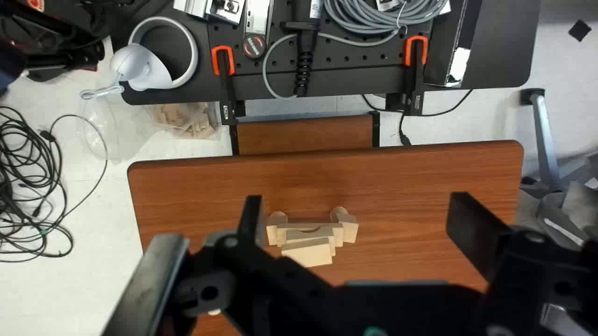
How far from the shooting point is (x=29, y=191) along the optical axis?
1.392 metres

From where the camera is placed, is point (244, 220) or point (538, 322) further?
point (244, 220)

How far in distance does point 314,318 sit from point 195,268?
0.163 ft

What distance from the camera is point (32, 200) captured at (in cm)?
140.7

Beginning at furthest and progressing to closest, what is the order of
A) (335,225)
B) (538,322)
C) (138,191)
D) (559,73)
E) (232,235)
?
(559,73) → (138,191) → (335,225) → (232,235) → (538,322)

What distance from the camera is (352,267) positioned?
568mm

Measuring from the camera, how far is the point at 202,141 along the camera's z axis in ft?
4.140

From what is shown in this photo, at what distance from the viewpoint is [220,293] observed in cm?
11.6

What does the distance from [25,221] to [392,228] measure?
5.170ft

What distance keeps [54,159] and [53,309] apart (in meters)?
0.761

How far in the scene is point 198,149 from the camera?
127.2 cm

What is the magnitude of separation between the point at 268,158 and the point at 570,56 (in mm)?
1178

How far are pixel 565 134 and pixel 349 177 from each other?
111.6 centimetres

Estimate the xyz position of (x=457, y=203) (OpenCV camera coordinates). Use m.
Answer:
(0.070, 0.015, 0.153)

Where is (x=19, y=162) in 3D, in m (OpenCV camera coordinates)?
(-1.093, -0.026, 1.342)

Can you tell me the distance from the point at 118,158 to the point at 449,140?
1155mm

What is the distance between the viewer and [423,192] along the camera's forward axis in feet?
1.745

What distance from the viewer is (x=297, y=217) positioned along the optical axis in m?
0.544

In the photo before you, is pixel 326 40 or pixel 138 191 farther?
pixel 138 191

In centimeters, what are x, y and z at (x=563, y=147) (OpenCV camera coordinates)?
(94.8, -7.7, 123.0)

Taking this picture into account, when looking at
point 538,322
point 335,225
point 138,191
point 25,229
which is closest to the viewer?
point 538,322

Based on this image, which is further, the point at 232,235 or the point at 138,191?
the point at 138,191

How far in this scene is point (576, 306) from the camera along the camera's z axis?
0.372 feet
